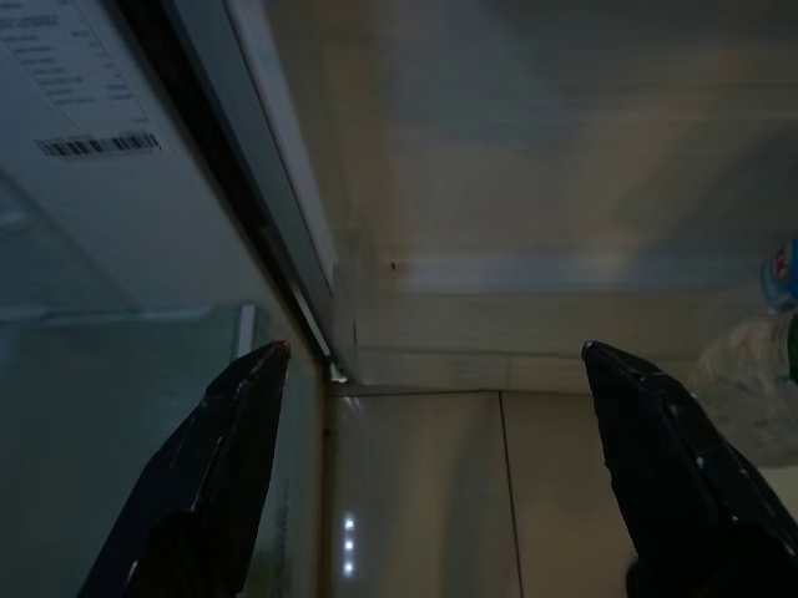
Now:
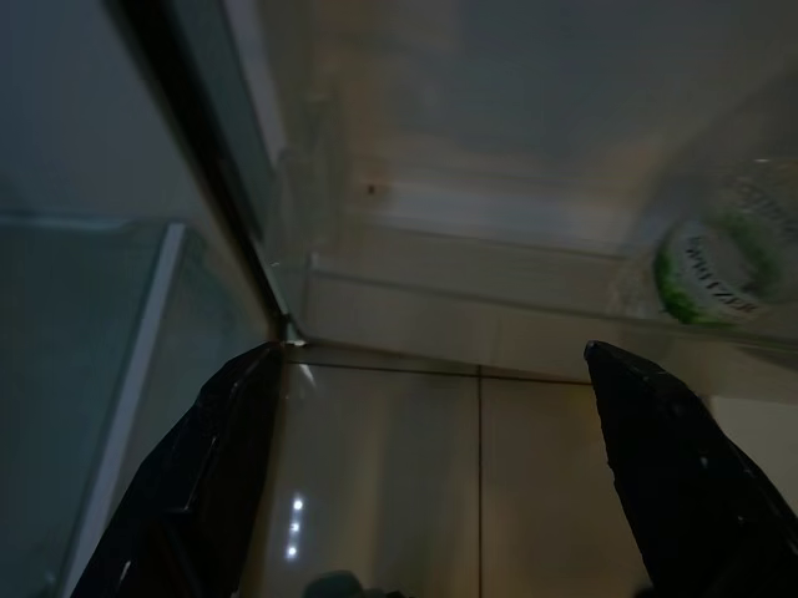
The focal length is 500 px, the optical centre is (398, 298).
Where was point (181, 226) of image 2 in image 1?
[251, 306]
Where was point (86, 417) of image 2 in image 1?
hidden
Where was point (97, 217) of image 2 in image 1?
[187, 307]
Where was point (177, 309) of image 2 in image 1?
hidden
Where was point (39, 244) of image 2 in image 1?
[146, 332]
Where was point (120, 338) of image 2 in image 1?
hidden
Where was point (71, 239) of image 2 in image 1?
[169, 326]
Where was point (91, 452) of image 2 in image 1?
hidden
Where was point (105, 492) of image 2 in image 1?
hidden
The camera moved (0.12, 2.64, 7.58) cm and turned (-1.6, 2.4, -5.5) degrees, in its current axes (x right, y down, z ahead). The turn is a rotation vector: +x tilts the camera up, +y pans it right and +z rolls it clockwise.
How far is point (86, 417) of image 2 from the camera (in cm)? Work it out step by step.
Same point in image 1: hidden, so can't triangulate
Depth by eye ≈ 23.6 cm
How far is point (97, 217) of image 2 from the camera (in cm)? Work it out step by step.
Same point in image 1: (187, 307)
Lens distortion: small
Without the rotation = (187, 307) rotated by (1.6, -2.4, 5.5) degrees = (163, 271)
Disparity in x = 163 - 97 = 66 px
Pixels from centre = 163 - 398 = -235 px
Depth = (focal length × move right - pixels from centre × move ahead) / disparity = (500 × 0.12 - (-235) × 7.58) / 66 = (60 - (-1781.3)) / 66 = 1841.3 / 66 = 27.9 cm
